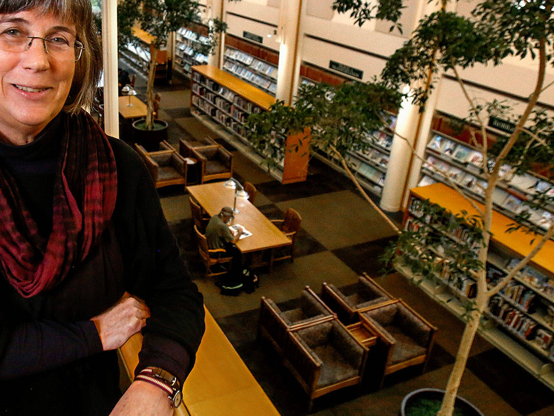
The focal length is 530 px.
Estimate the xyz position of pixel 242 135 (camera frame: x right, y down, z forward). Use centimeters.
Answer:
(-79, -162, 1200)

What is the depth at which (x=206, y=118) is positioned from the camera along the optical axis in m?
13.8

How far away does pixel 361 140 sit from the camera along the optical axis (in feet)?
14.1

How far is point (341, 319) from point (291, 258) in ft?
5.74

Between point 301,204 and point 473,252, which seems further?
point 301,204

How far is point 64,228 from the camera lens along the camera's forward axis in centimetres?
119

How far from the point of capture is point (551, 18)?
3.58m

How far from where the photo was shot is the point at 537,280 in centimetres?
646

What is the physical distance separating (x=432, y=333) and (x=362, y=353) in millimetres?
939

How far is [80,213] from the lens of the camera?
1215 mm

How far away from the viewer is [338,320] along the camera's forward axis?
5.88 metres

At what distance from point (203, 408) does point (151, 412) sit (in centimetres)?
15

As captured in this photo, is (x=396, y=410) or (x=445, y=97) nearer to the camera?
(x=396, y=410)

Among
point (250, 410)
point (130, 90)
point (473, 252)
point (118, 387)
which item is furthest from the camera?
point (130, 90)

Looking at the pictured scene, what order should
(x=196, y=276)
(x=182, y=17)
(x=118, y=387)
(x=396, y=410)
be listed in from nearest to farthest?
(x=118, y=387)
(x=396, y=410)
(x=196, y=276)
(x=182, y=17)

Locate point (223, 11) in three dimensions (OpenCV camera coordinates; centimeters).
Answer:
(-150, -536, 1460)

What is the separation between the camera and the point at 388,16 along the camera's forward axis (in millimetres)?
4178

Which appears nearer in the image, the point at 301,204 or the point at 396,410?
the point at 396,410

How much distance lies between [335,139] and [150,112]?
8197 millimetres

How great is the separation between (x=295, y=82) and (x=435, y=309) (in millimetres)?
6221

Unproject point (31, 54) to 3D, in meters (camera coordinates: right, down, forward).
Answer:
(-0.53, -0.33, 1.11)

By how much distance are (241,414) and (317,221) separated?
8.14 meters

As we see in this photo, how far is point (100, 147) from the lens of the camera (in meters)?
1.31
